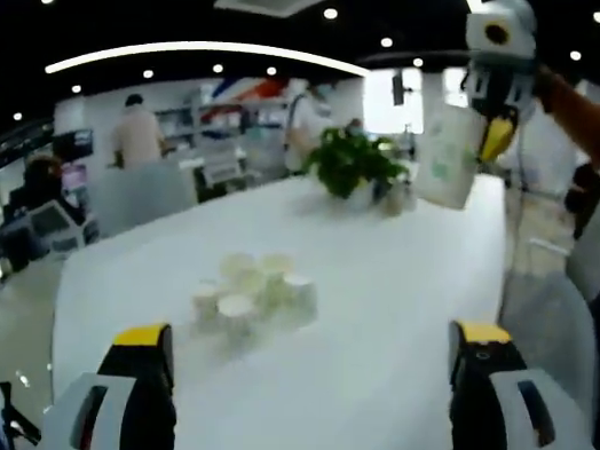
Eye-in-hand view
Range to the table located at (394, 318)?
394 mm.

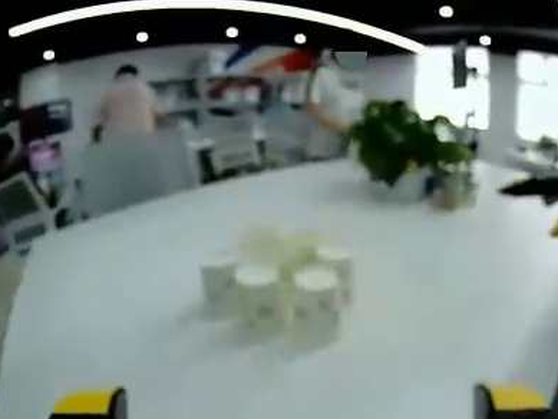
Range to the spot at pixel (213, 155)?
2908 mm.

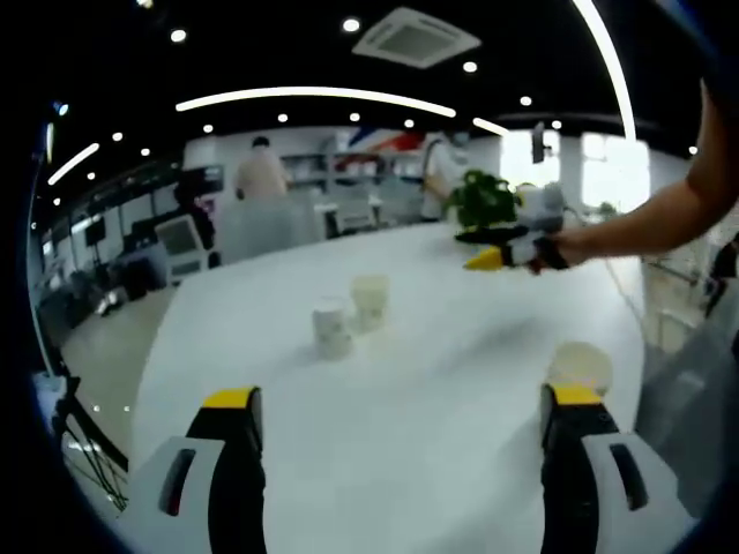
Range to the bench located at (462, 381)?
309 mm.

